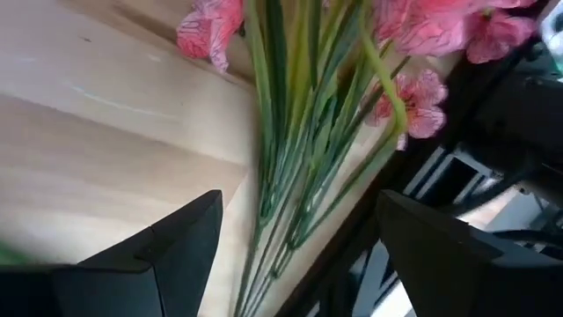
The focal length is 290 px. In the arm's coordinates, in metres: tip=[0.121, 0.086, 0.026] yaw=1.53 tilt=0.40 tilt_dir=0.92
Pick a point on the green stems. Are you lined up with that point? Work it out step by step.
Green stems: at (281, 167)
Where the gripper would land: (284, 165)
Error right in the picture ≈ -0.001 m
Error up in the picture ≈ -0.001 m
Picture right, in the arm's axes = (cos(yaw), sin(yaw)) = (cos(1.53), sin(1.53)) = (0.041, 0.999)
Picture up, in the arm's axes = (-sin(yaw), cos(yaw)) = (-0.999, 0.041)
Move = error right · picture right + error up · picture up = -0.001 · (0.041, 0.999) + (-0.001) · (-0.999, 0.041) = (0.001, -0.001) m
Target = tip + move = (0.121, 0.086) + (0.001, -0.001) = (0.122, 0.085) m
Distance to move = √(0.001² + (-0.001)²) = 0.001 m
Lined up (within 0.02 m)? 0.001 < 0.02, so yes
